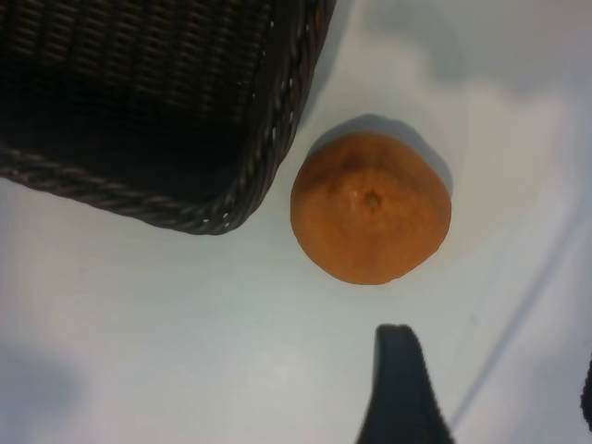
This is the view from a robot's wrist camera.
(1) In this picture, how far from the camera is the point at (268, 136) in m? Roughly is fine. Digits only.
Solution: 0.24
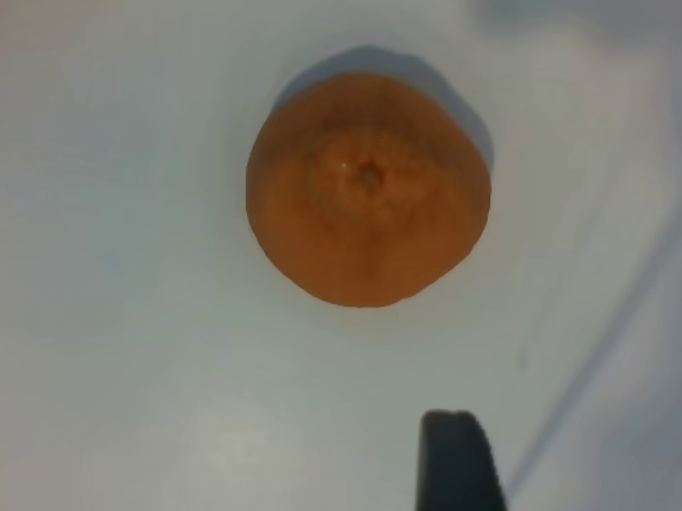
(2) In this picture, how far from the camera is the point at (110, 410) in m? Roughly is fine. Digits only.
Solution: 0.33
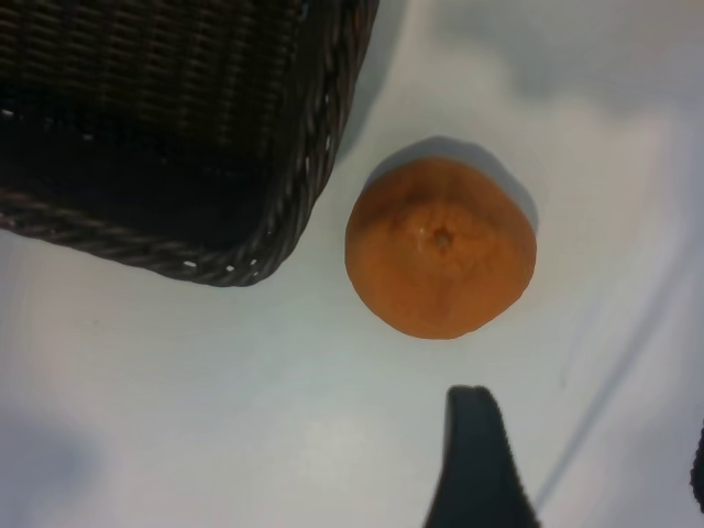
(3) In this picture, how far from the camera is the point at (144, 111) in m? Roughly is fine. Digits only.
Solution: 0.33
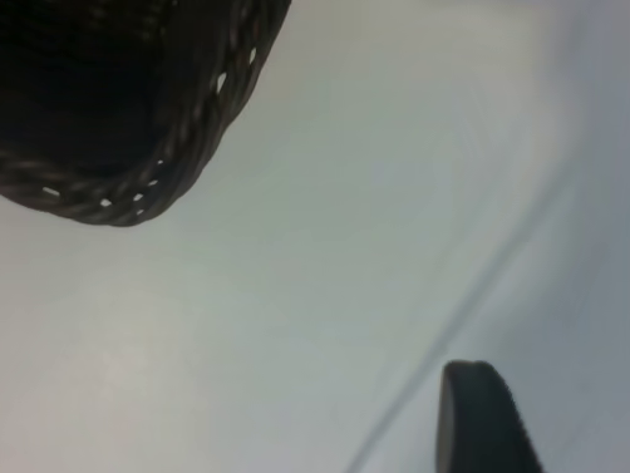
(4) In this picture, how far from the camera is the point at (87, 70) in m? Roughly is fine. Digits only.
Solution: 0.29
